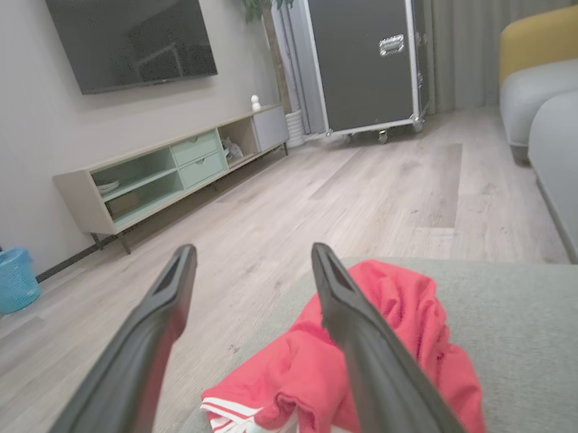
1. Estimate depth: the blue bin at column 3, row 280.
That's 1139mm.
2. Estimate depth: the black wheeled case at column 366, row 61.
That's 2297mm.
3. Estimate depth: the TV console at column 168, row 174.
That's 1776mm.
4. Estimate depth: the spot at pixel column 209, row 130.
That's 2043mm.
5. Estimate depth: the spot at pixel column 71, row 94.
That's 1564mm.
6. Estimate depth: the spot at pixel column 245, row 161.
That's 2370mm.
